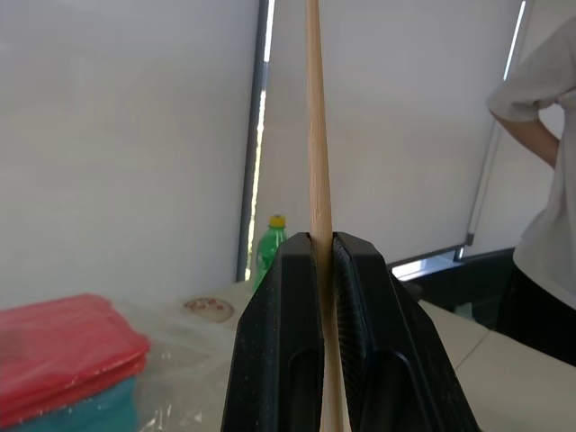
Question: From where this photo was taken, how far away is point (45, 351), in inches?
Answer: 13.2 inches

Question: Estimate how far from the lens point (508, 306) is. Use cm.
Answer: 91.3 centimeters

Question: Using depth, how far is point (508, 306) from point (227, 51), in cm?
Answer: 93.5 centimeters

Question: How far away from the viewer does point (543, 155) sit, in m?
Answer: 0.853 meters

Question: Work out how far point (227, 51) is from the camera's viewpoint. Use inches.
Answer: 31.2 inches

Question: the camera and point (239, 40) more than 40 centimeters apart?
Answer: Yes

